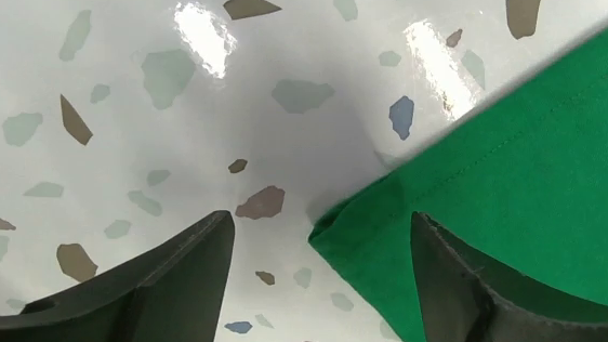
The side-to-side move that centers the gripper on the green cloth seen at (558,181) is 92 millimetres right.
Projected onto the approach axis, the distance from the fingertips to the green cloth comes to 19 millimetres.
